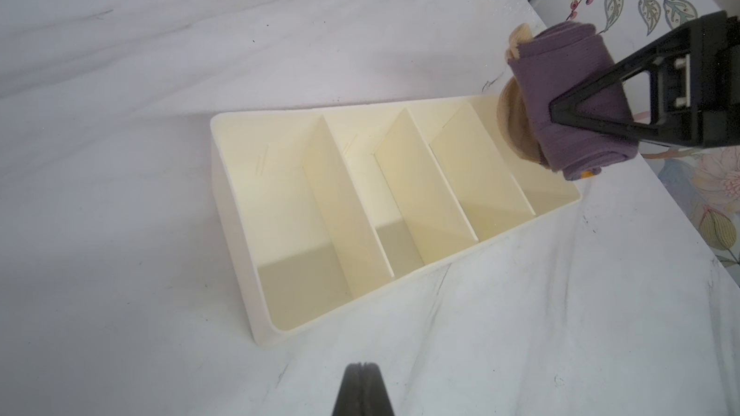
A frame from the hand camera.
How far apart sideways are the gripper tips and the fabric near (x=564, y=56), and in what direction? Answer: Right by 15 cm
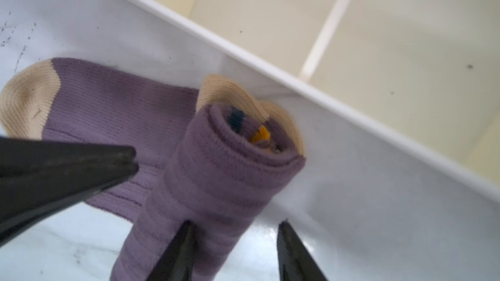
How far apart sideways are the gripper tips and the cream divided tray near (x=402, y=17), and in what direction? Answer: Right by 7 cm
